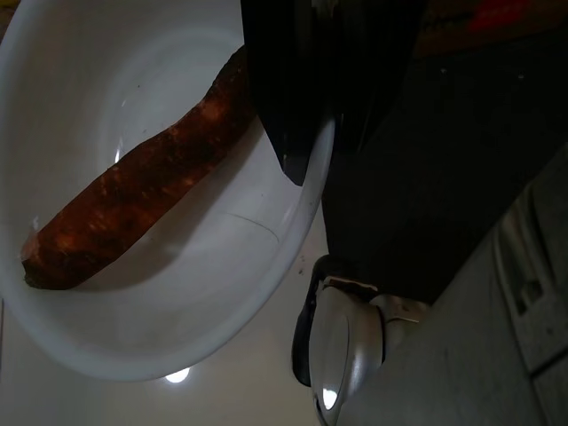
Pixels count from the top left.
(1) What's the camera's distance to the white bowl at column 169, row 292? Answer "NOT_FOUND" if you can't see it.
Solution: 0.135 meters.
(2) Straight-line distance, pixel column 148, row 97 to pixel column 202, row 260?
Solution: 0.076 meters.
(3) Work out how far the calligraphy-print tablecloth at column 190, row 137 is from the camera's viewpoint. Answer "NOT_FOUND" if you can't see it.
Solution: NOT_FOUND
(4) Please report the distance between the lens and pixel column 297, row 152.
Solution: 0.081 meters.
